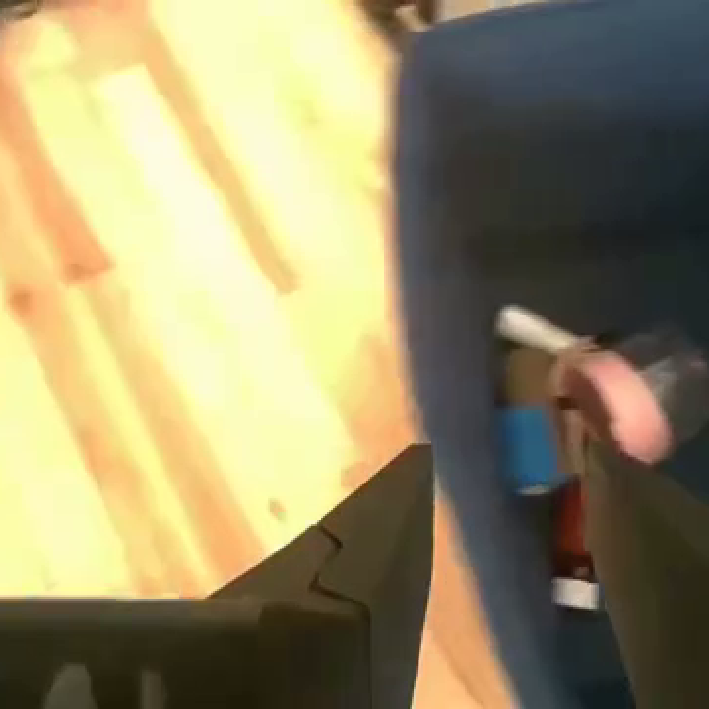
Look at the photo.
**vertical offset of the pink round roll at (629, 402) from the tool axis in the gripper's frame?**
12.2cm down

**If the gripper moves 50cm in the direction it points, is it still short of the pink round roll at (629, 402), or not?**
no

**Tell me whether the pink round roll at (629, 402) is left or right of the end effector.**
right

